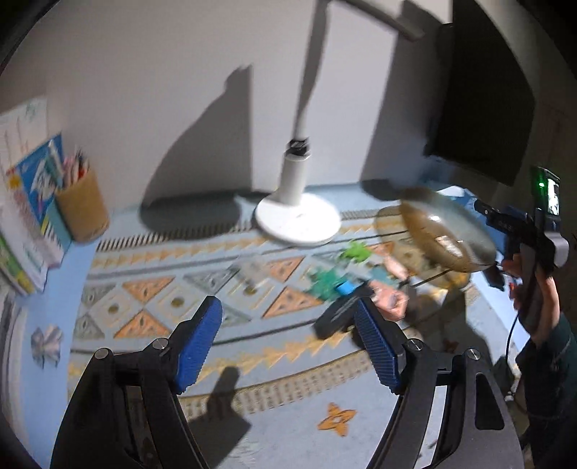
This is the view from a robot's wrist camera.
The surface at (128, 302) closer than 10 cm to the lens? no
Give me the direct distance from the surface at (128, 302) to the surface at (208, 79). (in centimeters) 36.6 cm
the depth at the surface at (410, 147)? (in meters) 0.504 m
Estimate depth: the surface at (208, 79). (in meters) 0.286 m
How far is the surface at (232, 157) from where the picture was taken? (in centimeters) 39.7 cm
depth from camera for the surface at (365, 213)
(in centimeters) 46.7 cm
